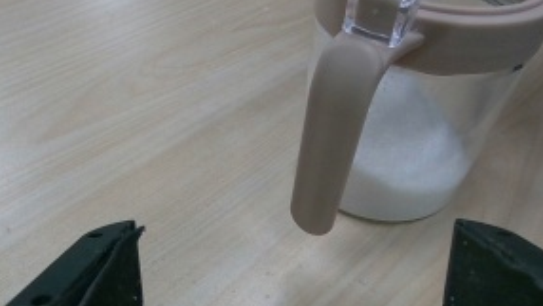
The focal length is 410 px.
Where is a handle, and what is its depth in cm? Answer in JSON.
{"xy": [355, 59], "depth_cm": 10.9}
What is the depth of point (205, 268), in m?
0.168
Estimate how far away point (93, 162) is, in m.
0.206
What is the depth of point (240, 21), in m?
0.306
